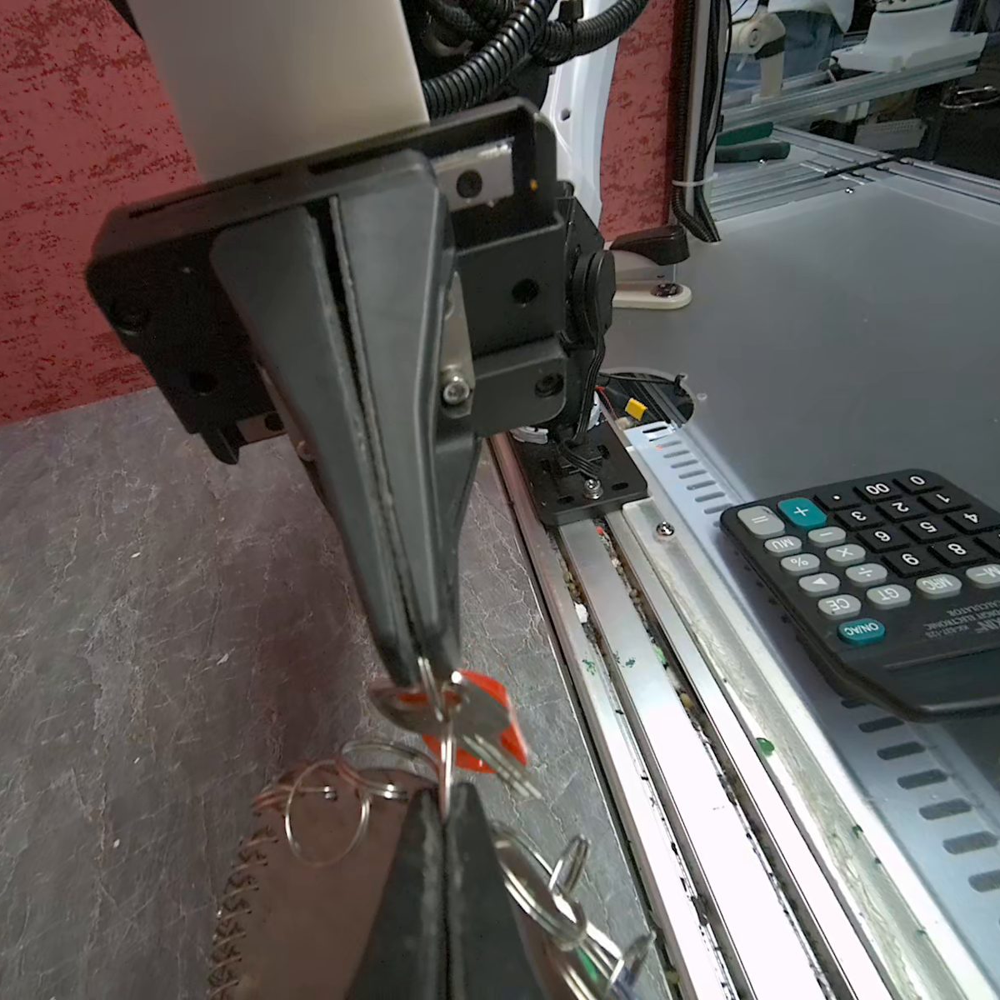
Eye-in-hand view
Prompt: A card covers exactly one half of the image, left or right. Which half must it be if the blue key at (802,512) is showing?
A: left
B: right
Response: A

Prompt: If the gripper closed right now aiming at the blue key at (802,512), on which side of the gripper, from the camera's view, would the blue key at (802,512) be left behind, right or left?
A: right
B: left
Response: A

